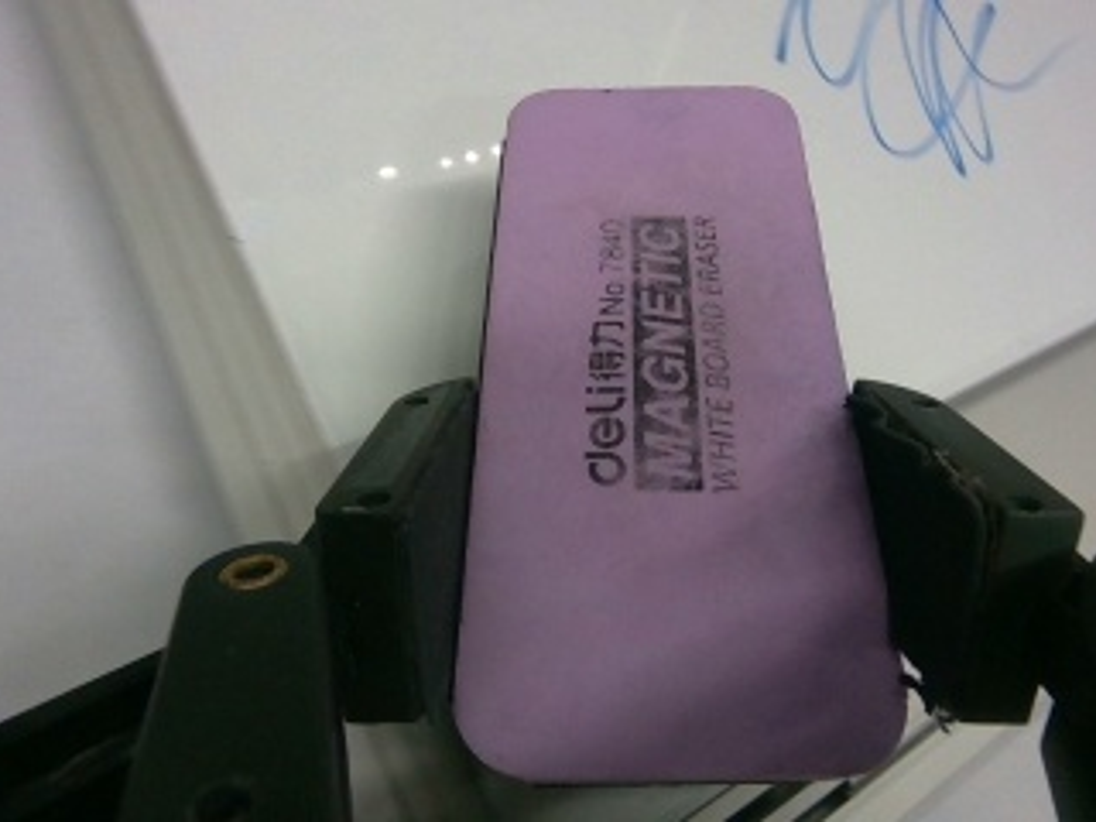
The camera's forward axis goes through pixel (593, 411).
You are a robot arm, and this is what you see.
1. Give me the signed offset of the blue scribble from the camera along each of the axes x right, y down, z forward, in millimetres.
[106, -96, 221]
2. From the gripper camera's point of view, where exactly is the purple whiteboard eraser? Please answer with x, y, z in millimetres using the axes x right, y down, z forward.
[9, 27, 83]
